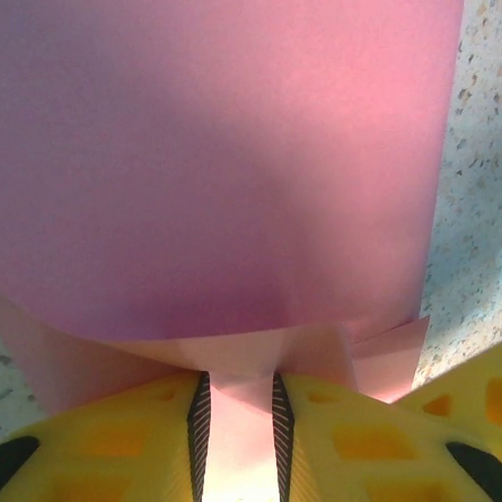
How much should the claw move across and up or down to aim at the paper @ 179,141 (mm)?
left 10 / up 54
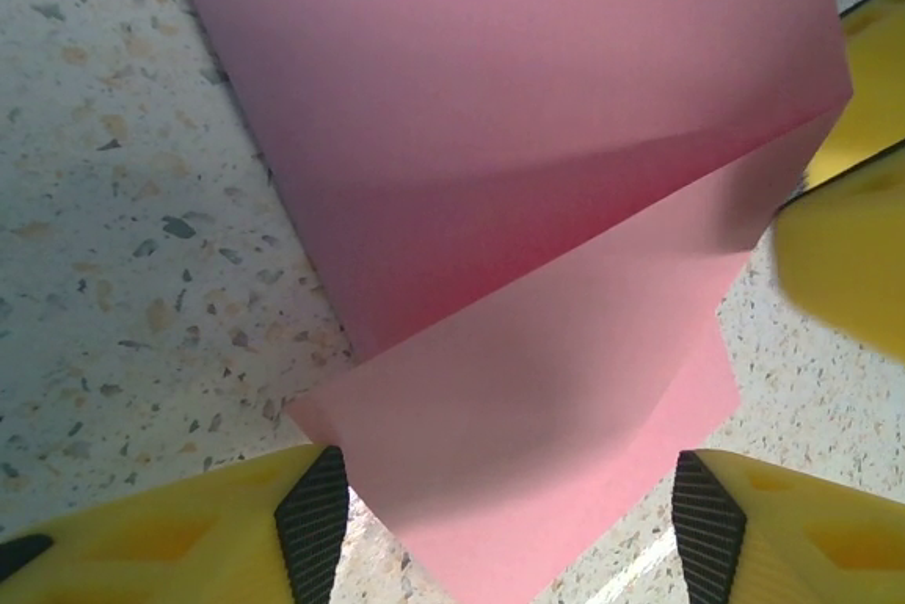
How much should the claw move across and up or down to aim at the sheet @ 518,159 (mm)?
right 1 / up 37
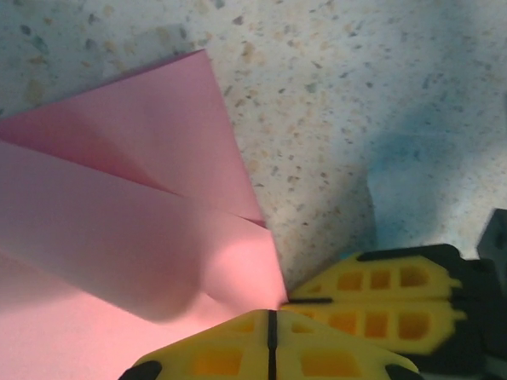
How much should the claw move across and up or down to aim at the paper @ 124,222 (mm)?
left 41 / up 27
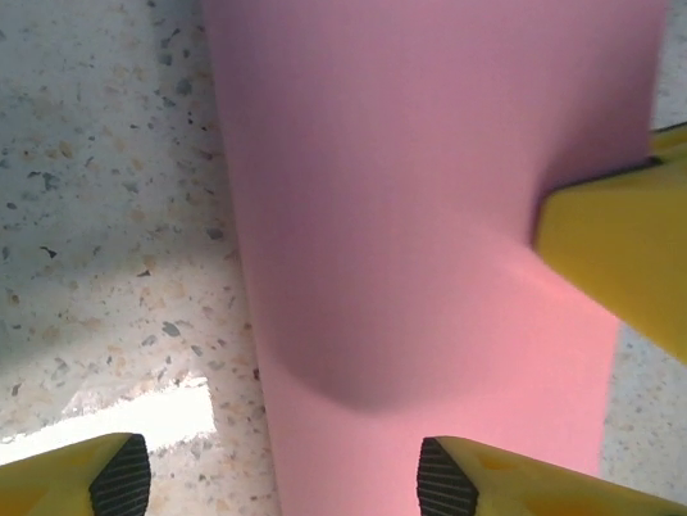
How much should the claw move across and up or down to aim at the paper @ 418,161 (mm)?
right 23 / up 51
